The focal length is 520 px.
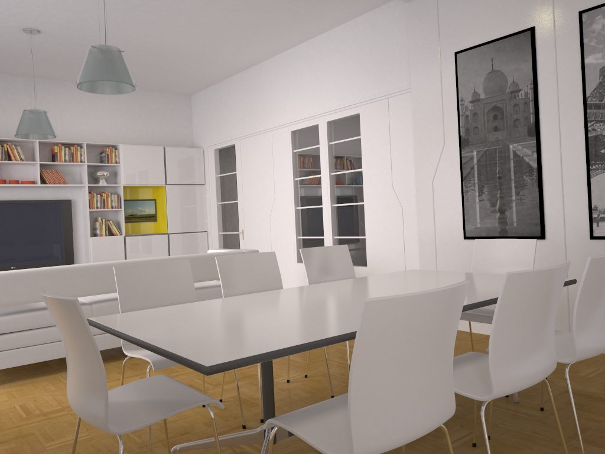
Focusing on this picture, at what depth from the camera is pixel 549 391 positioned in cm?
222

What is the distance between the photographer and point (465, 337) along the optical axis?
188 inches

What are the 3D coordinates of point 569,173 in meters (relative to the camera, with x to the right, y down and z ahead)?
(2.14, -0.34, 4.19)

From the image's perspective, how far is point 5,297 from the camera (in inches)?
156

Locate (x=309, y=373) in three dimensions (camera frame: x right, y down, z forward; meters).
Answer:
(0.05, 1.17, 3.89)

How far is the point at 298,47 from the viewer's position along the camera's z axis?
7.11 m

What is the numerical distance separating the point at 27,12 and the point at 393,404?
5.87 meters

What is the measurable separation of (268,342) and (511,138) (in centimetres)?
351

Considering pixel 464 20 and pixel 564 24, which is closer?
pixel 564 24

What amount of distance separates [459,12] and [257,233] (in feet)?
14.4

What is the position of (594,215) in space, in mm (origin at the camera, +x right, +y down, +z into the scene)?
(2247, -4, 4038)

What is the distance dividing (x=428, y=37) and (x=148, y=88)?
543cm

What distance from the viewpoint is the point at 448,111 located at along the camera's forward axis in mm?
5067

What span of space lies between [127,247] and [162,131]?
2200mm

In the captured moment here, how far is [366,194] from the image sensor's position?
244 inches

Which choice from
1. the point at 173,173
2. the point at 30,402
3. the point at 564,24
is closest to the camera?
the point at 30,402

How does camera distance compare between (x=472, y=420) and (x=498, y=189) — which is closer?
(x=472, y=420)

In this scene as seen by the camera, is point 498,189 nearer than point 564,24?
No

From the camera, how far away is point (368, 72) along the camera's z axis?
610cm

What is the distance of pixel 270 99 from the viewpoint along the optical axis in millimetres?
7653

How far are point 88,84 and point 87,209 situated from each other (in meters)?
4.26

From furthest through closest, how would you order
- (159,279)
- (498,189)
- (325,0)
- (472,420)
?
(325,0)
(498,189)
(159,279)
(472,420)

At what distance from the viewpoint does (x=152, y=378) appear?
7.59 ft
